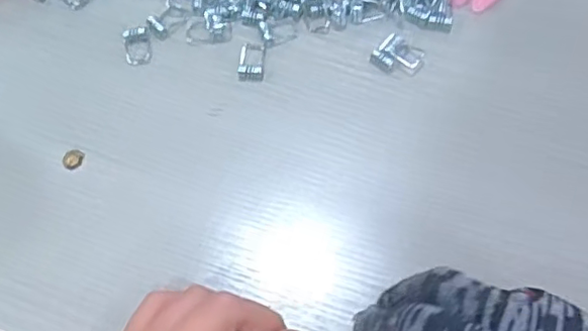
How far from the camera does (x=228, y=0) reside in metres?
0.36

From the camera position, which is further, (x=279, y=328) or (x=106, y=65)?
(x=106, y=65)

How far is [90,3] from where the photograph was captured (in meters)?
0.37

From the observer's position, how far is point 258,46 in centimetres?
35.3

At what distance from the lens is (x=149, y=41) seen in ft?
1.17

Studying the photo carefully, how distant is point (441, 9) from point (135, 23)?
0.598 feet

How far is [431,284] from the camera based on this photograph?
235mm

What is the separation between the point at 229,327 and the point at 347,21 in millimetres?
195

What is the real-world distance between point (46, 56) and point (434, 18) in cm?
23.1

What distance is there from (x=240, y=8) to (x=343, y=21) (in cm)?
6.2

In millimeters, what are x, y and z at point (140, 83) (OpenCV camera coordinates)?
(-89, -48, 349)

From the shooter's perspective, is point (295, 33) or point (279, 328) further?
point (295, 33)

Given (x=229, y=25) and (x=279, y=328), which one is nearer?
(x=279, y=328)

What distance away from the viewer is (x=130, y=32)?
1.166ft

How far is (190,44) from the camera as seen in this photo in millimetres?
358

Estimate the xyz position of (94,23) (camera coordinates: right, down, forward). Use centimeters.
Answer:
(-12.1, -8.6, 36.4)

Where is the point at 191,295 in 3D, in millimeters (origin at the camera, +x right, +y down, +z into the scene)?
(-45, 57, 264)

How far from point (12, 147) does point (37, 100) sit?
0.102 ft

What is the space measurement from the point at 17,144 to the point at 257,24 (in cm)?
15.4

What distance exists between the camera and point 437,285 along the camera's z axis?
0.762 feet

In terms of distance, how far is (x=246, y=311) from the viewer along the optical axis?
10.24 inches
